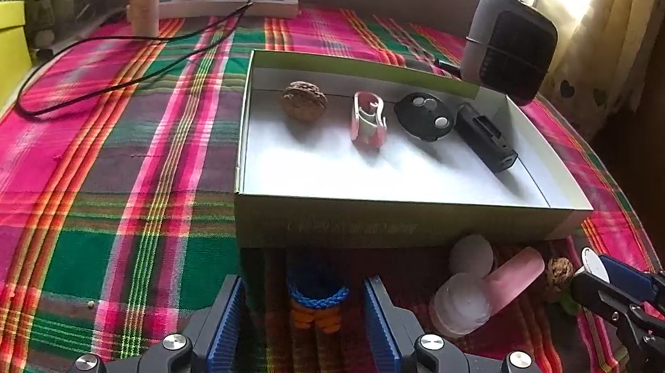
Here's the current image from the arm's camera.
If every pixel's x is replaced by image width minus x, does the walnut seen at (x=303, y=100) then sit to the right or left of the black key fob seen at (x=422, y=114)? Right
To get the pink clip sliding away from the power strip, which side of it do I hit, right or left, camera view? Left
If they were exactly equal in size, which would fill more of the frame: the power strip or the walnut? The walnut
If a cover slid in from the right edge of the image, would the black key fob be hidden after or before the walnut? Before
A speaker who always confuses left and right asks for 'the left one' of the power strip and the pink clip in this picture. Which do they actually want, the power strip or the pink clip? The pink clip
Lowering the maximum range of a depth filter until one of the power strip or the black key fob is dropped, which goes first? The power strip
